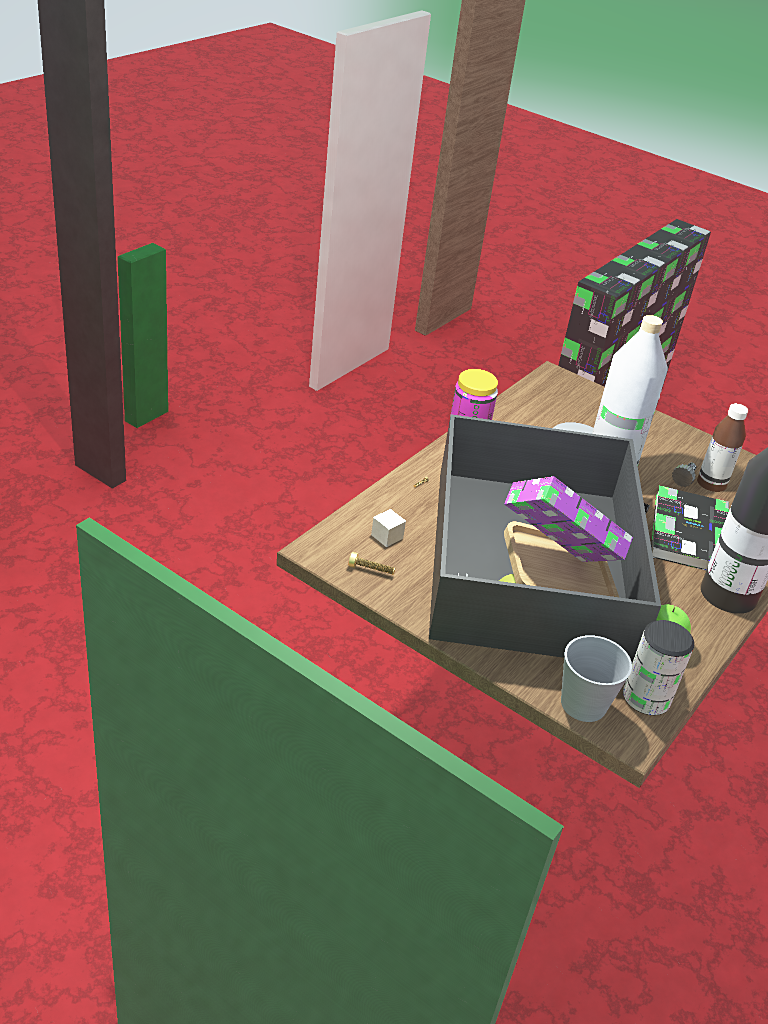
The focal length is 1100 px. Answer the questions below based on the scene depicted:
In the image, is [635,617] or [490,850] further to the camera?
[635,617]

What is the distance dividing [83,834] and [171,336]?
81.14 inches

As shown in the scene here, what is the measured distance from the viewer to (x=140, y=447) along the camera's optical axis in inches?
132.70

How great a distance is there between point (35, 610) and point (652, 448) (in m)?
1.616

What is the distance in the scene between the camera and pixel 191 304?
4.095 meters

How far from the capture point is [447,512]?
1595 mm

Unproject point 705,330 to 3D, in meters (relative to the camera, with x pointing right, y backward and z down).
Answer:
(1.275, -4.381, -0.720)

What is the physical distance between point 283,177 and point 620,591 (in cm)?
391.4

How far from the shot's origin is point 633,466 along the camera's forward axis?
1.740 meters

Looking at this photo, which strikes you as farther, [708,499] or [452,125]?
[452,125]

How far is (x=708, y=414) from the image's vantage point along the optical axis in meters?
3.883

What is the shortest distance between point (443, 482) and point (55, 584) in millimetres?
1497

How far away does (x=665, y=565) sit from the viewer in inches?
68.72

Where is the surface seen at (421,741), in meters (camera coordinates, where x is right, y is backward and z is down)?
(0.037, -1.082, 0.225)

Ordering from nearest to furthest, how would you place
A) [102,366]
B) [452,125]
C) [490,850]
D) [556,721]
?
[490,850], [556,721], [102,366], [452,125]

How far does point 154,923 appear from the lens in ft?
5.514

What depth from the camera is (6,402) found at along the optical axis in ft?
11.413
